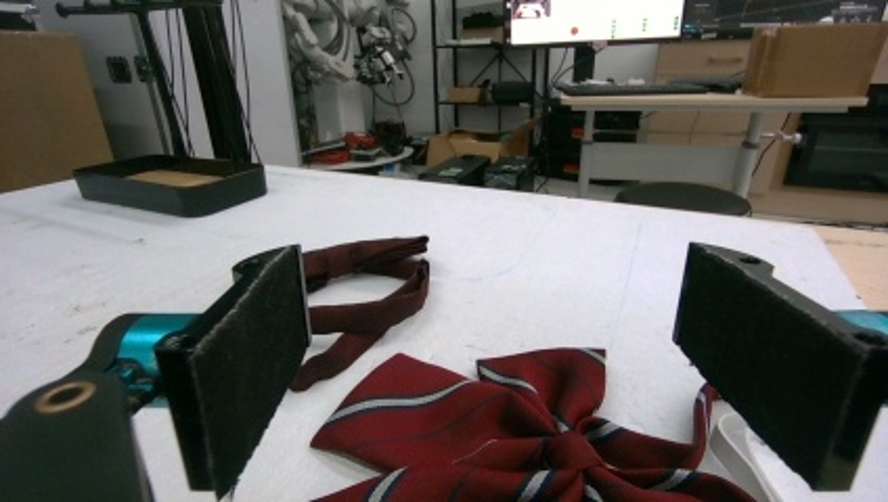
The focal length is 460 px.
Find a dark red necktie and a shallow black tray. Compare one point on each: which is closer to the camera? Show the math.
Dark red necktie: pixel (501, 438), depth ≈ 16.5 cm
Shallow black tray: pixel (105, 185), depth ≈ 46.0 cm
Compare the depths: 16.5 < 46.0
Closer to the camera: dark red necktie
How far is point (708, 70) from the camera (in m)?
2.11
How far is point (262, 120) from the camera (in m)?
2.39
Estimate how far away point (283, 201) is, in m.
0.47
